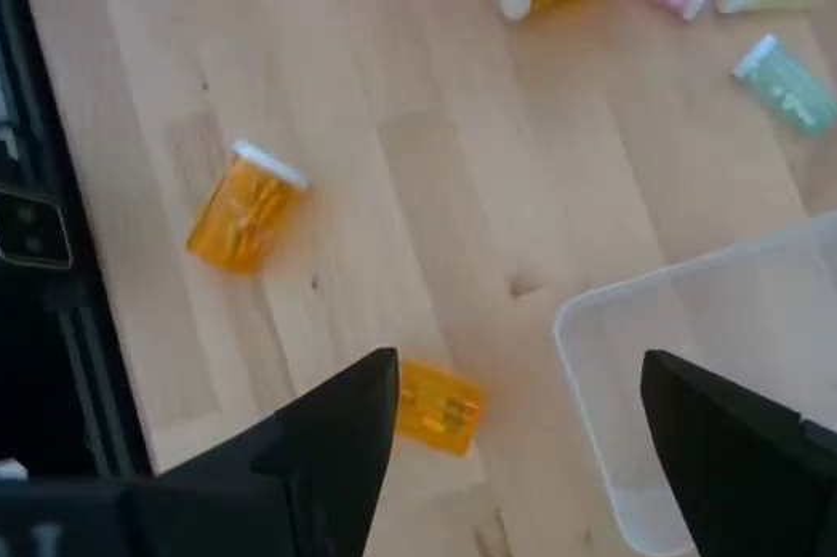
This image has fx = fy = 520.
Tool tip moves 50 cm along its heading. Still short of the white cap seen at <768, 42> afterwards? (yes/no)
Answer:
no
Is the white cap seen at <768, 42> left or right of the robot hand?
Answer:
right
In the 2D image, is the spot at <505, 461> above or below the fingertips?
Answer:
below
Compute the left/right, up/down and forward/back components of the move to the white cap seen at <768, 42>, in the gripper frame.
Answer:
15.9 cm to the right, then 8.6 cm up, then 23.2 cm forward
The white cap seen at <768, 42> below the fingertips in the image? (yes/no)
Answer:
no
